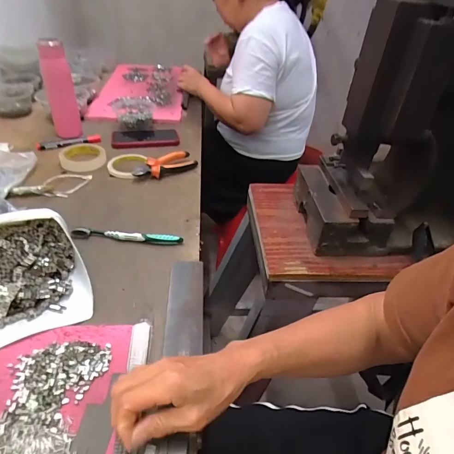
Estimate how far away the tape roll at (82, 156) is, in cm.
78.5
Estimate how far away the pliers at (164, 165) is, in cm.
76.7
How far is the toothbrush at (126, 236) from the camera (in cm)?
58.0
